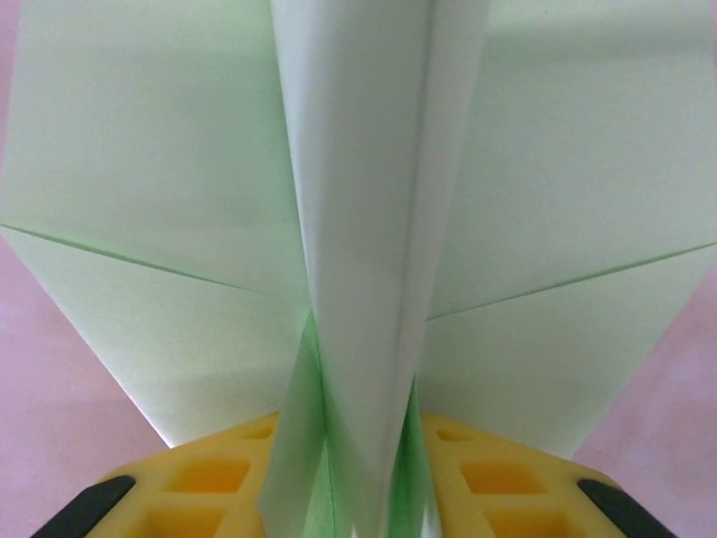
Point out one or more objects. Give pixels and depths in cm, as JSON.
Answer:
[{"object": "light-green paper plane", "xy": [370, 202], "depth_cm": 8.4}]

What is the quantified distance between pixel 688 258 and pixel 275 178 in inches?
3.34

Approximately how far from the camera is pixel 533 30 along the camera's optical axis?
0.08 m

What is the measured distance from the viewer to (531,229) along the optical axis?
8.7 centimetres

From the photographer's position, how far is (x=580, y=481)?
0.06 m

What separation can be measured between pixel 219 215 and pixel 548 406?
7.8cm

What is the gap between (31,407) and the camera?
0.09m

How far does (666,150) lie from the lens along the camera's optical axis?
0.09 metres

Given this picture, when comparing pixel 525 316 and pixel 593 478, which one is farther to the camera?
pixel 525 316

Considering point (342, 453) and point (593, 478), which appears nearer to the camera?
point (593, 478)

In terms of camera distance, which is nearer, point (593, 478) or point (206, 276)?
point (593, 478)

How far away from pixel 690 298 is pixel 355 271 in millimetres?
70

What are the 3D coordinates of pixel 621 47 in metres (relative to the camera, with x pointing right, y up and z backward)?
(0.051, 0.042, -0.081)

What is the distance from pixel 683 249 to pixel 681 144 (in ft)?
0.07

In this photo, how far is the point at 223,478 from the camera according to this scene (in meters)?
0.07

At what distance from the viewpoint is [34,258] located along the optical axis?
0.09 meters

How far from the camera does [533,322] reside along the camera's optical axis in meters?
0.09

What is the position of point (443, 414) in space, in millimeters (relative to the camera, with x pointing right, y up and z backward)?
(19, -30, -93)
